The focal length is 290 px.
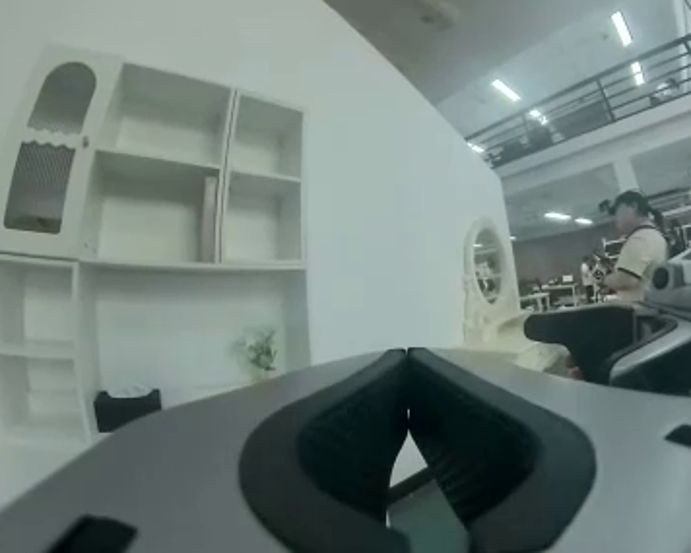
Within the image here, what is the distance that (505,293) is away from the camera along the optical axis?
2203 millimetres

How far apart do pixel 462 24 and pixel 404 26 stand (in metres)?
1.180

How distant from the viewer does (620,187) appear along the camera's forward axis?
2.767m

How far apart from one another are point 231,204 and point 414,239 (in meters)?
1.010

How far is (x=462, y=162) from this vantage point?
2086mm

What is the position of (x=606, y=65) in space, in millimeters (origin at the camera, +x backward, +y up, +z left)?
(-2748, 3295, -4178)

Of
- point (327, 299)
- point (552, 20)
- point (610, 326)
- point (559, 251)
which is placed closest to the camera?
point (610, 326)

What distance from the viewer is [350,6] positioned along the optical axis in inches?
136.55

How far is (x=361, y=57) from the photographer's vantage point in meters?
1.564

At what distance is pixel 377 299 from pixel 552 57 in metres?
5.451

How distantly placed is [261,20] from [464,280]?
2031 mm

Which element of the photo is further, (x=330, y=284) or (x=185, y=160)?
(x=330, y=284)

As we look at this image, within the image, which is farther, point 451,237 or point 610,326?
point 451,237

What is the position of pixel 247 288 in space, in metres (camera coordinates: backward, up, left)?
(-1.165, -0.052, 0.384)

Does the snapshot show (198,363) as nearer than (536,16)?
Yes

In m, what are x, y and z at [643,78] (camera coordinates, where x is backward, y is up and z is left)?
(-2.341, 2.827, -4.473)

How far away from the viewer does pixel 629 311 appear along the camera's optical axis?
18.1cm

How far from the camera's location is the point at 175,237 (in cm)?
101.3

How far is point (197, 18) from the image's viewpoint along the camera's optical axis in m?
0.989

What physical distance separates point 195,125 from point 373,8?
4725mm

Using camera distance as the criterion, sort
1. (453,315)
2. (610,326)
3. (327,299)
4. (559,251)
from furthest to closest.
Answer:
(559,251)
(453,315)
(327,299)
(610,326)

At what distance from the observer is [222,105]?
98.2 centimetres

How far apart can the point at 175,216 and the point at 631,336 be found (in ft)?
4.018
